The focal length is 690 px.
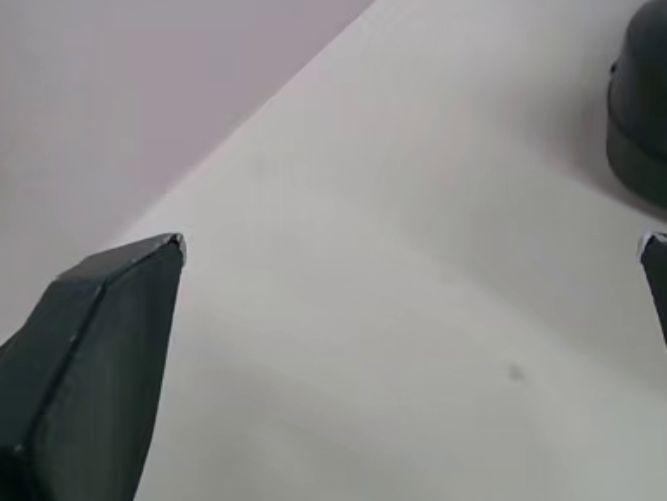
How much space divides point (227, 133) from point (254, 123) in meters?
0.010

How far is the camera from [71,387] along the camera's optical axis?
0.215ft

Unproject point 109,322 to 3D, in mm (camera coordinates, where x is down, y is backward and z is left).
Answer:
(8, -74, 24)

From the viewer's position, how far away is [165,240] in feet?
0.323

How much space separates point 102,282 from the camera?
7.6 centimetres

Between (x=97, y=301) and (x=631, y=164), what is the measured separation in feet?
0.522

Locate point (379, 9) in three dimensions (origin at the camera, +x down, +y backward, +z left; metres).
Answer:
(-0.090, -0.251, -0.017)

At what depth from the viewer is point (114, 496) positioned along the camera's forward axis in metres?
0.075

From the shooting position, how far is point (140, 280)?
0.085m

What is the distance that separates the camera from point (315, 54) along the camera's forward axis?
0.248 meters

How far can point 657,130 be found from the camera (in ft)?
0.589

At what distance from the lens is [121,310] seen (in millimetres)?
78

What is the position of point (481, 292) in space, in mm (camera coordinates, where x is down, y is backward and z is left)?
(11, -183, -39)

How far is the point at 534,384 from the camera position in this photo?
162mm
